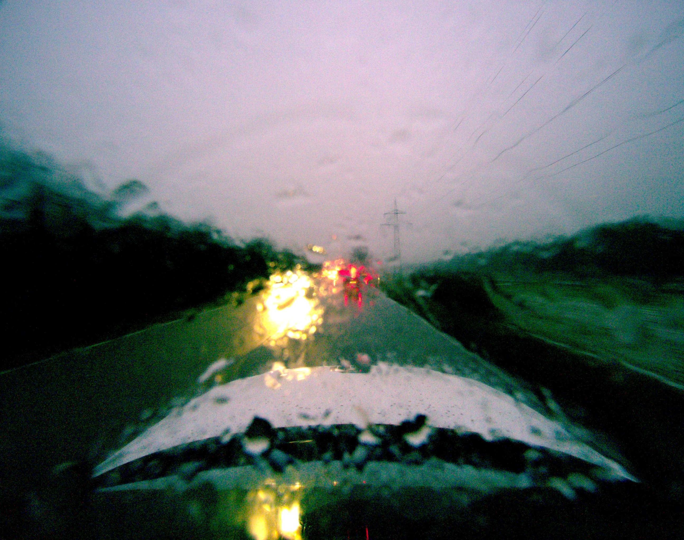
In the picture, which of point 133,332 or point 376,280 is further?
point 376,280

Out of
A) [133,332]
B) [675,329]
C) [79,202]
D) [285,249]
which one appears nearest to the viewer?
[133,332]

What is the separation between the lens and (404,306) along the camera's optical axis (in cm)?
1076

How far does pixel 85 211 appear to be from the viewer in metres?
10.5

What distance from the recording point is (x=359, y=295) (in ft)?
67.7

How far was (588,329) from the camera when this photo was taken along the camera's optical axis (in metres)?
18.4

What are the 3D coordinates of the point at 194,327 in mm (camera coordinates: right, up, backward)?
(-4280, -1632, -7204)

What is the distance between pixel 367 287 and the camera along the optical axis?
20635 millimetres

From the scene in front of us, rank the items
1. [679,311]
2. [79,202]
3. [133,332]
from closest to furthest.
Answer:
[133,332]
[79,202]
[679,311]

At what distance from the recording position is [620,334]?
17130 mm

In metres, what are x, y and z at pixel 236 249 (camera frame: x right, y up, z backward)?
(-10.87, 1.82, -25.20)

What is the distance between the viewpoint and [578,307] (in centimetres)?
2833

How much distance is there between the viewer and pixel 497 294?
40.0 feet

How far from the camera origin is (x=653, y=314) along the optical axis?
76.1ft

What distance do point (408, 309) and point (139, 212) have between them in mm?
14939

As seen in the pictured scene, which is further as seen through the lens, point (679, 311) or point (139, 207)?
point (679, 311)

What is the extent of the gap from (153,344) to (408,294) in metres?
12.2

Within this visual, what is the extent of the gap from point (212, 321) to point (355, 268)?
1374 cm

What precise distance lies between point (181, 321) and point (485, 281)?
12866 mm

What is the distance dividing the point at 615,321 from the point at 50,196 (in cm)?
3551

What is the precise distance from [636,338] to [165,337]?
24720 millimetres

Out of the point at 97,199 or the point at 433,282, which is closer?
the point at 97,199

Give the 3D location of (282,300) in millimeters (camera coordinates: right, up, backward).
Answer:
(-4159, -2058, -16592)
